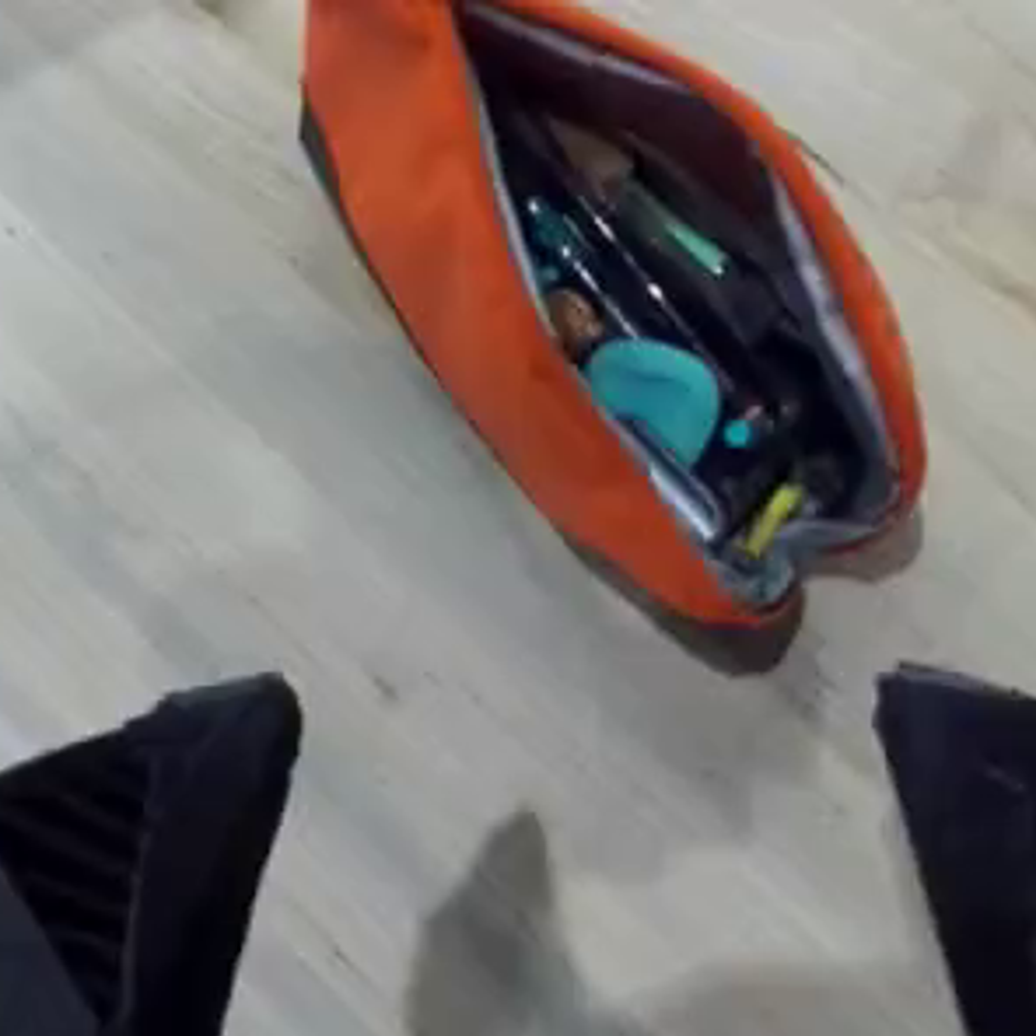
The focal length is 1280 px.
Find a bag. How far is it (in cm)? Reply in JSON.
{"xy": [614, 260], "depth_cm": 36.1}
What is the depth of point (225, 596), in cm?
38.7
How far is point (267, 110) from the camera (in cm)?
42.0
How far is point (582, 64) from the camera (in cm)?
31.0
